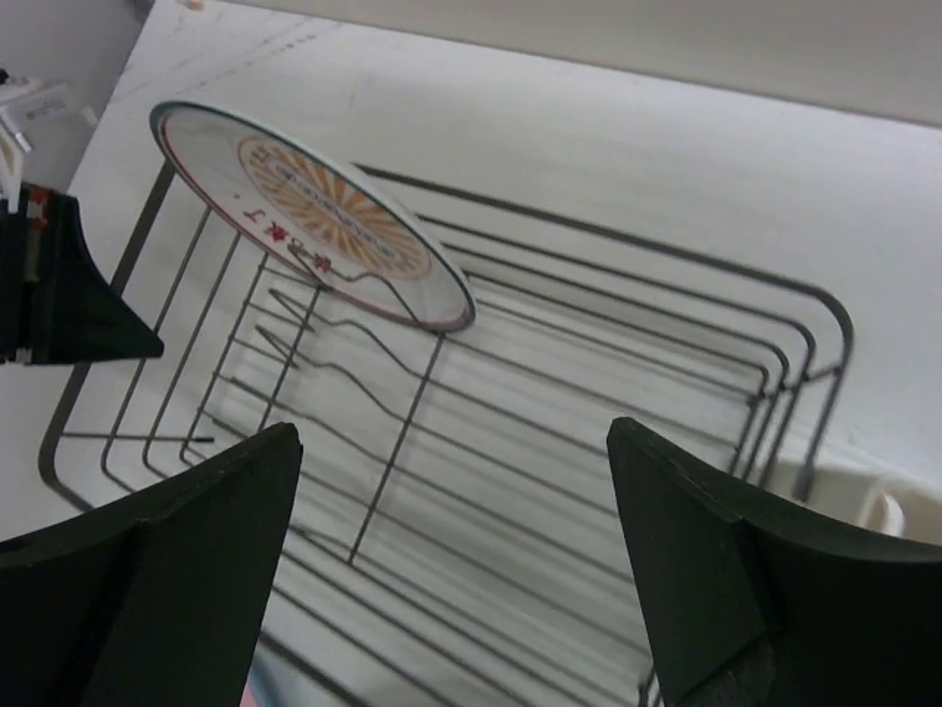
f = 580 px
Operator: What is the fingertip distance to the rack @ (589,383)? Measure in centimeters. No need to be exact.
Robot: 24
